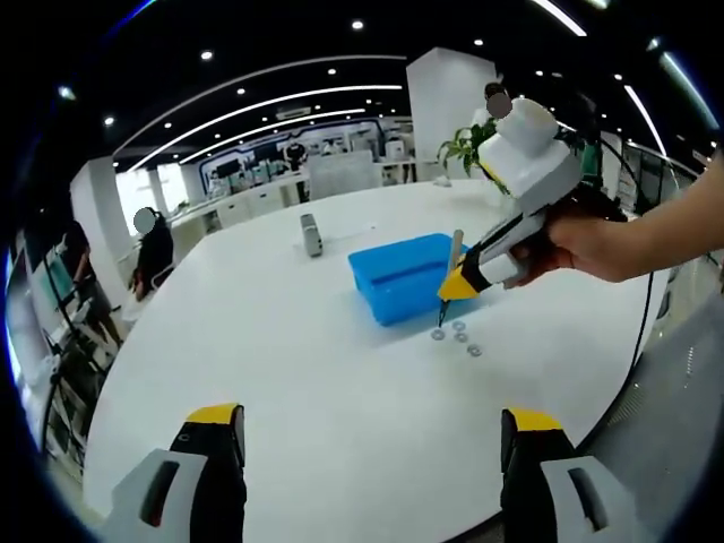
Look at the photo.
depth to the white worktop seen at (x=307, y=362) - 26 cm
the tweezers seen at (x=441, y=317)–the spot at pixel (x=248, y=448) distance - 25 cm
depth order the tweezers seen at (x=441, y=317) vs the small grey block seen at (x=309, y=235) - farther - the small grey block
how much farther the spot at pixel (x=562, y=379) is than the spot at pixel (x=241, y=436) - 10 cm
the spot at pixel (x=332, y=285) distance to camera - 39 cm
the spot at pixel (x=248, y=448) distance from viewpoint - 17 cm
